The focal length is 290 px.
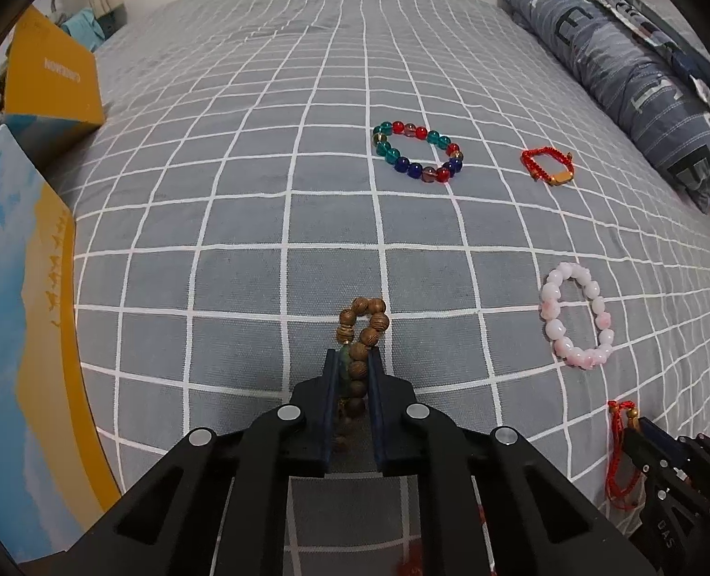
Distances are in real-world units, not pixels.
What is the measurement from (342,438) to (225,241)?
0.374 ft

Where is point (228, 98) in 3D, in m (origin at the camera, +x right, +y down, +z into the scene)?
(-0.120, -0.181, 0.210)

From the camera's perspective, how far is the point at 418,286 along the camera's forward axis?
140 mm

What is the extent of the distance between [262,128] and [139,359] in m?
0.179

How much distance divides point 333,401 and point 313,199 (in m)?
0.112

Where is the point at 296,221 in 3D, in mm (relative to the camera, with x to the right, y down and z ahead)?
(-31, -36, 149)

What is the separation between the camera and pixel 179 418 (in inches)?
4.13

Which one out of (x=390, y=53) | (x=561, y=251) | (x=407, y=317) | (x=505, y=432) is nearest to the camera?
(x=505, y=432)

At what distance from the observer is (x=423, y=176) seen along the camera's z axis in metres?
0.168

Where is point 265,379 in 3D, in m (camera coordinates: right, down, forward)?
(-0.039, 0.040, 0.117)

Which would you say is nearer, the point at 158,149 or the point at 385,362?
the point at 385,362

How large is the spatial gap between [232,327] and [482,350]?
0.396 ft

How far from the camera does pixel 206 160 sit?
167 millimetres

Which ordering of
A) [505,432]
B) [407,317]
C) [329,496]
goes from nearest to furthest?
1. [505,432]
2. [329,496]
3. [407,317]

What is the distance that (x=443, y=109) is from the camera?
21.8 cm

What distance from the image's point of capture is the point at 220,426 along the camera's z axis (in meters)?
0.106

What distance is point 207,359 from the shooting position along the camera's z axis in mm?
118

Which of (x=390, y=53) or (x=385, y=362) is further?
(x=390, y=53)

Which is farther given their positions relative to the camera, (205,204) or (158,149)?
(158,149)

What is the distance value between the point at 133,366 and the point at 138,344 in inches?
0.49

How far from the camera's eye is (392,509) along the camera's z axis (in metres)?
0.095

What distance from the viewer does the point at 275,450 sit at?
0.200 ft

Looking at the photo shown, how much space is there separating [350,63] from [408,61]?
0.278 feet
